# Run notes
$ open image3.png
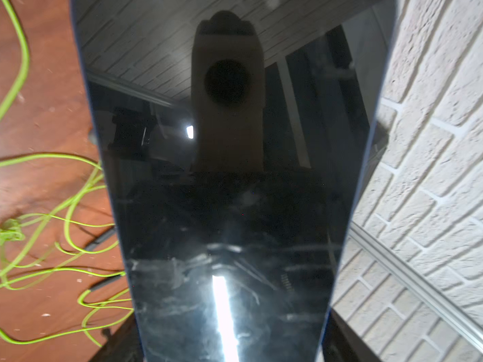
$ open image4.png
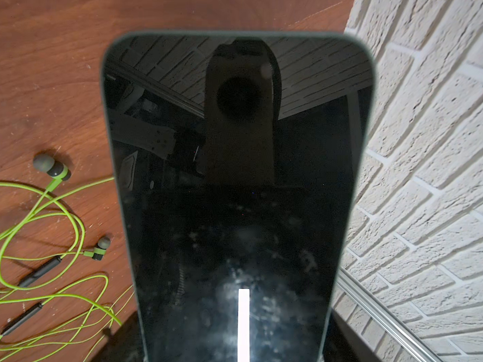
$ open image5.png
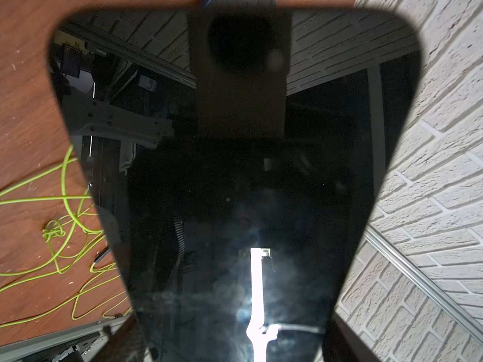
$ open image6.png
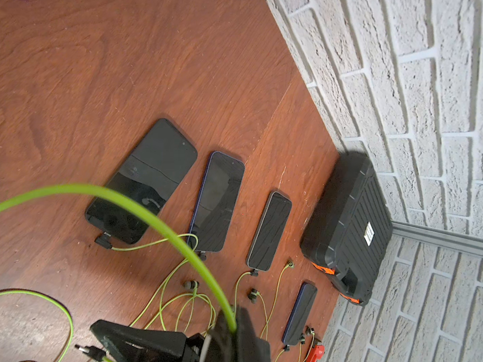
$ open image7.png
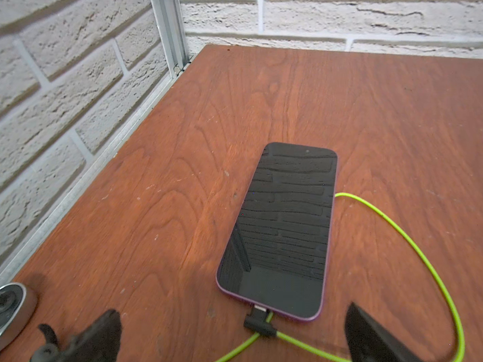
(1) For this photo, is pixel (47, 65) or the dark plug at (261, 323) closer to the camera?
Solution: Depth-wise, of pixel (47, 65) and the dark plug at (261, 323), the nearer is the dark plug at (261, 323).
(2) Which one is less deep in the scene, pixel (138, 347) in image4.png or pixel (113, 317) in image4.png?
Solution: In the comparison between pixel (138, 347) in image4.png and pixel (113, 317) in image4.png, the closer to the camera is pixel (138, 347) in image4.png.
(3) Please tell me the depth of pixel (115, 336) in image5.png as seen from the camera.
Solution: The distance between the lens and pixel (115, 336) in image5.png is 2.9 inches.
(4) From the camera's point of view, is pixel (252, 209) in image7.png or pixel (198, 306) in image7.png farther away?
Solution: Comparing pixel (198, 306) in image7.png with pixel (252, 209) in image7.png, the object at greater depth is pixel (252, 209) in image7.png.
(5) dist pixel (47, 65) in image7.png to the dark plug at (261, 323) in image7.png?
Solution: The Euclidean distance from pixel (47, 65) in image7.png to the dark plug at (261, 323) in image7.png measures 11.5 inches.
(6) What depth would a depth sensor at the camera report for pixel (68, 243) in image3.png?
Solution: The estimated depth of pixel (68, 243) in image3.png from the camera is 9.0 inches.
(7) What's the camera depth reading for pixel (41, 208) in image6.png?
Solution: Pixel (41, 208) in image6.png appears at a camera distance of 8.9 inches.
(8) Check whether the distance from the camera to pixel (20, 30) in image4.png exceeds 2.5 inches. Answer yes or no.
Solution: Yes
